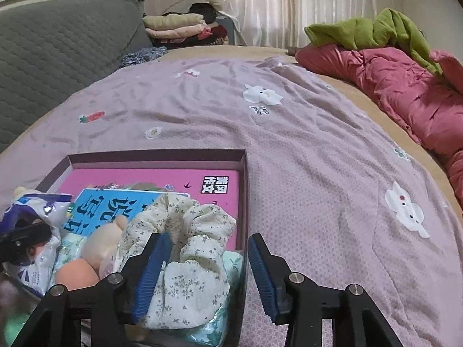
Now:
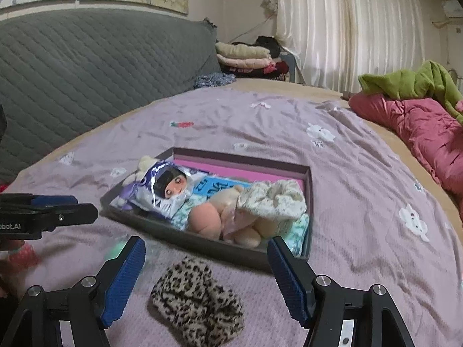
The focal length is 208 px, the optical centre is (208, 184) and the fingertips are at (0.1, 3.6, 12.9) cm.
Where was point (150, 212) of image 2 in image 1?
[26, 287]
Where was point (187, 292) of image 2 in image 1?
out of view
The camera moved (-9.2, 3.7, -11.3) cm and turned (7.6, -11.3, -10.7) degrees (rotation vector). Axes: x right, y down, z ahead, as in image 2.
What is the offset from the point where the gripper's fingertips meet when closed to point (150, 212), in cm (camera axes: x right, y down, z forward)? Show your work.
In image 1: (26, 287)
Lens distortion: too large to triangulate
Estimated depth ≈ 26.3 cm
Right of the camera ≈ -7.6 cm
Down from the camera ≈ 3.6 cm
Offset = (right, down, depth) - fingertips = (-7.6, 3.6, 26.3) - (0.1, 3.6, 12.9) = (-7.7, 0.0, 13.4) cm
If I closed now, would that point be between the fingertips? no
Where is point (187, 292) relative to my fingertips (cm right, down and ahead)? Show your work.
In image 1: out of view, so can't triangulate
Estimated depth ≈ 18.3 cm
Right of the camera ≈ -2.0 cm
Down from the camera ≈ 10.6 cm
Offset = (right, down, depth) - fingertips = (-2.0, 10.6, 18.3) - (0.1, 3.6, 12.9) = (-2.1, 7.0, 5.4) cm
If I closed now, would that point be between the fingertips? no
